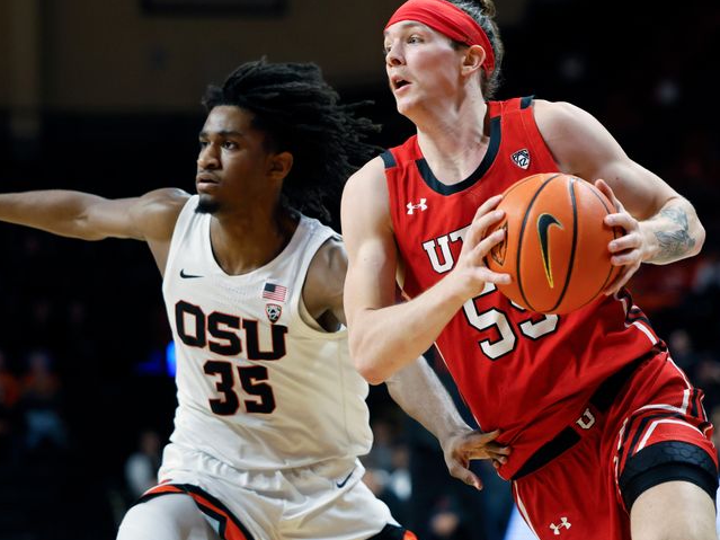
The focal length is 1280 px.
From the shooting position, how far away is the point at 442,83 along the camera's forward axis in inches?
145

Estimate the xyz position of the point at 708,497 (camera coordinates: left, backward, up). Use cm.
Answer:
(-88, -322, -57)

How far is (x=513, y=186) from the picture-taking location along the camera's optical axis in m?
3.22

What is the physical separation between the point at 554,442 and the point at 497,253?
77 cm

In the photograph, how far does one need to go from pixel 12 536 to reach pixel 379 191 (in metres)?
10.5

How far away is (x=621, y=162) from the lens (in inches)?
142

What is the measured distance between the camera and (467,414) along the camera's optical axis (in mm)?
9315

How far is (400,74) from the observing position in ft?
12.1

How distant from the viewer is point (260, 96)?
15.1 feet

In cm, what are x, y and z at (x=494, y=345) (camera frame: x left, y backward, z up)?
(-38, -361, -21)

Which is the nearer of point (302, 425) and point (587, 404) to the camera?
point (587, 404)

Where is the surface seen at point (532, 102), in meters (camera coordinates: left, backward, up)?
(-0.51, -3.75, 0.49)

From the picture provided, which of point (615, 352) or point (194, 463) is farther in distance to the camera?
point (194, 463)

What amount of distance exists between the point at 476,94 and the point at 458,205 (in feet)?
1.28

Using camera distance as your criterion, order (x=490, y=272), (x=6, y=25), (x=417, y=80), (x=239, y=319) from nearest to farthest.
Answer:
(x=490, y=272)
(x=417, y=80)
(x=239, y=319)
(x=6, y=25)

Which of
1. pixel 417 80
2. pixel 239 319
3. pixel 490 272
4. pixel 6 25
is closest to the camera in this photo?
pixel 490 272

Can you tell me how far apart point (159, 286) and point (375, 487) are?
7.05m

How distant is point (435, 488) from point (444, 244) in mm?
6965

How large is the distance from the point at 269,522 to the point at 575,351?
129 centimetres

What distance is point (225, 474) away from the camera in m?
4.27

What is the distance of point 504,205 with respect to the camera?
123 inches

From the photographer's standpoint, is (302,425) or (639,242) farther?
(302,425)

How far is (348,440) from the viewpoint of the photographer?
4476 mm
